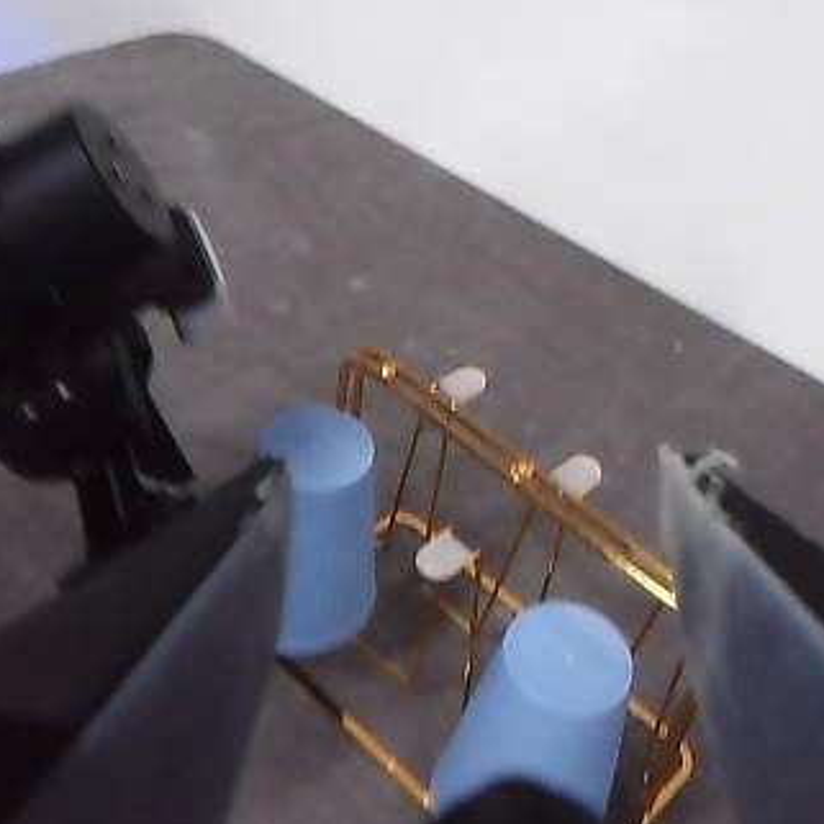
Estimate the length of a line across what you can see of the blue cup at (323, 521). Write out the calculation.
True size ≈ 12.2 cm
Edge pixels: (311, 404), (336, 646)
Size in pixels = √((336 - 311)² + (646 - 404)²) = 243 px
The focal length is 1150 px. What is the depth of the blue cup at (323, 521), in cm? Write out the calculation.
Distance from the camera = focal length × true size / size in pixels = 1150 × 12.2 / 243 = 57.7 cm
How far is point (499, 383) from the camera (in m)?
0.842
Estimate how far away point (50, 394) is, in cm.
41.5
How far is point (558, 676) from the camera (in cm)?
47.8
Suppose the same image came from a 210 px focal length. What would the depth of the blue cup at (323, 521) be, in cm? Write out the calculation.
Distance from the camera = focal length × true size / size in pixels = 210 × 12.2 / 243 = 10.5 cm
